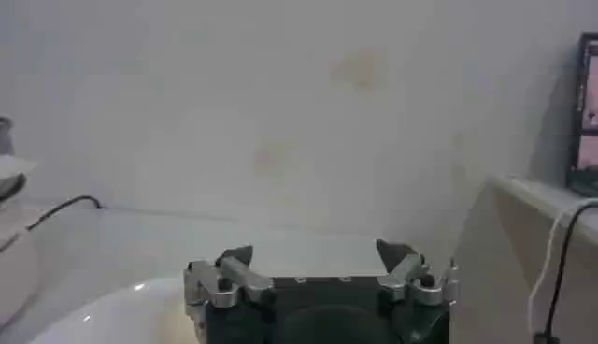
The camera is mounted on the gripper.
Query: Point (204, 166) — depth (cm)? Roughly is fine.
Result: 62
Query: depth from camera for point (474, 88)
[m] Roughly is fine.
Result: 0.57
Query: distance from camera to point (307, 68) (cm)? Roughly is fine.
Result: 56
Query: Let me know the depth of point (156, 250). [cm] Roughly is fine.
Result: 52
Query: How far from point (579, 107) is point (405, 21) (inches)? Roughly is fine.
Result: 14
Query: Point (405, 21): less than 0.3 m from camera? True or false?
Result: false
